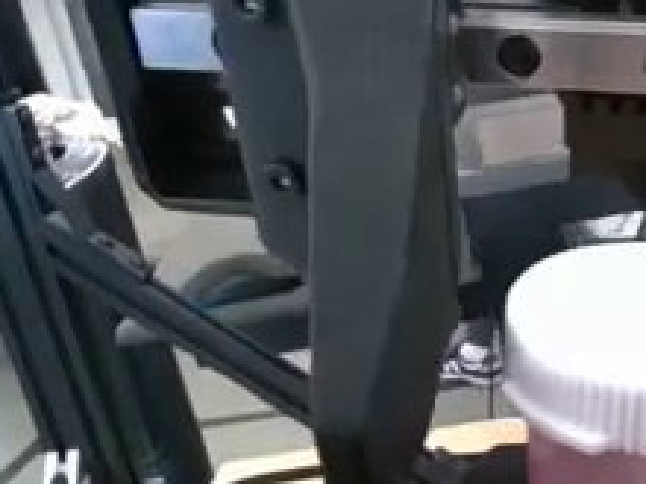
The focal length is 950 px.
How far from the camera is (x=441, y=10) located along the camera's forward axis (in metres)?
0.113

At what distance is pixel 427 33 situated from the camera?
4.24 inches

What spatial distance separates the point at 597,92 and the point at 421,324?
57mm

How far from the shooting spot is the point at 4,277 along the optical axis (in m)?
0.557

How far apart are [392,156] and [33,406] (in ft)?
1.678

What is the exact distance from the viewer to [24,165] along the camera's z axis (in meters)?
0.544

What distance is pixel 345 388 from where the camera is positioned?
93 mm

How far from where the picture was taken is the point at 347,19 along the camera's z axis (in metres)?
0.112

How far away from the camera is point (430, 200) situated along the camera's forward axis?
0.099m

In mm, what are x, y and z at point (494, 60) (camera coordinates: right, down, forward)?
(24, -26, 134)

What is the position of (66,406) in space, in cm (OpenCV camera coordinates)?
(-13.9, 9.3, 57.1)

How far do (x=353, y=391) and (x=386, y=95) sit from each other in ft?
0.108

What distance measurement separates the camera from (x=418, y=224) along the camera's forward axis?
0.097 meters

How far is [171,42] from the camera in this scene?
0.147 meters

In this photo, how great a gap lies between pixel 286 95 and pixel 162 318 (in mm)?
430

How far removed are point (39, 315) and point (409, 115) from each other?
19.17 inches

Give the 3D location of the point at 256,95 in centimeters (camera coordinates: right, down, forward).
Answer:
(-0.8, -2.0, 13.8)

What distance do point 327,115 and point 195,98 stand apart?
5.3 centimetres
